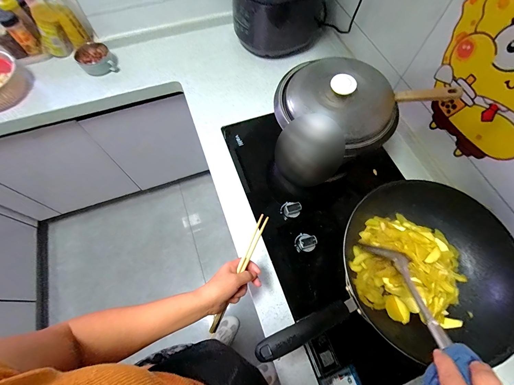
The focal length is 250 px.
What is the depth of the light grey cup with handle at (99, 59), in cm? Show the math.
Edges: (74, 59), (117, 59)
True size ≈ 14.7 cm
Size in the image = 117 − 74 = 43 px
Depth = focal length × true size ÷ size in the image = 250 × 14.7 ÷ 43 = 85.5 cm
